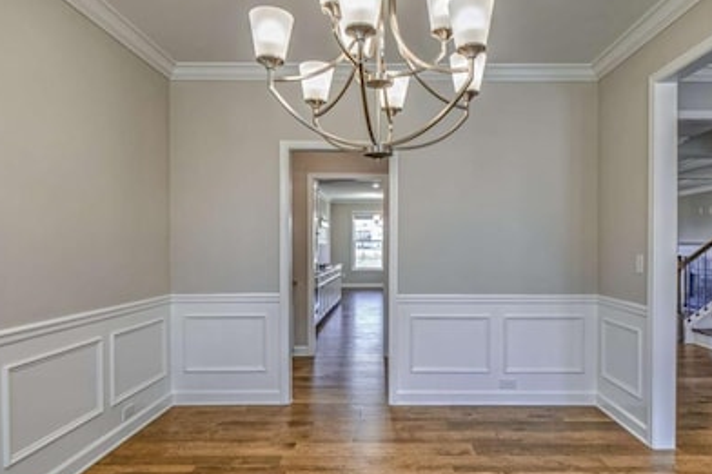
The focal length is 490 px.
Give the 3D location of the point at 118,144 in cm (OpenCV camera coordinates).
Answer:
(-150, -59, 320)

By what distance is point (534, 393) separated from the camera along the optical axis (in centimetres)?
378

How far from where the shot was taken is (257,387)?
3.94 meters

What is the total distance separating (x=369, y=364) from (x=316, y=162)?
2.34 m

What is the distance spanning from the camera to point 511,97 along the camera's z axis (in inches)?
149

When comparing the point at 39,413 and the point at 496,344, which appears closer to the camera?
the point at 39,413

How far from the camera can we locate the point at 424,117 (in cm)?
384

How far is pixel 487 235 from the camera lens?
151 inches

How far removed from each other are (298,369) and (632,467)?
323 cm

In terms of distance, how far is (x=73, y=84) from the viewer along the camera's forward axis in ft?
9.04

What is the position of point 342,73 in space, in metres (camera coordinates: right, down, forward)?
(-0.09, -1.27, 3.80)

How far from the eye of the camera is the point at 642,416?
121 inches

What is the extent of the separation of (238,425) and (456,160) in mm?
2558

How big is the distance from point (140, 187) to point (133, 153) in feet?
0.79

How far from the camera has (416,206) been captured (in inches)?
152

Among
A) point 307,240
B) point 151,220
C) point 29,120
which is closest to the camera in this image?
point 29,120

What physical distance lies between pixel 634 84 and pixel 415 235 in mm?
1858

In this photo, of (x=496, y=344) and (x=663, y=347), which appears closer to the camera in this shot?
(x=663, y=347)

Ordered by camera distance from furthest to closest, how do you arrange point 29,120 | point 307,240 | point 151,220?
point 307,240, point 151,220, point 29,120

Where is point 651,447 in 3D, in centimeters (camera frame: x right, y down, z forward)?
(184, 131, 292)

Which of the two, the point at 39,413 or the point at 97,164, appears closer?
the point at 39,413

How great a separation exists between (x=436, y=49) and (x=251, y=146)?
159 cm

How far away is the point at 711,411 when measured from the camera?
3.57m
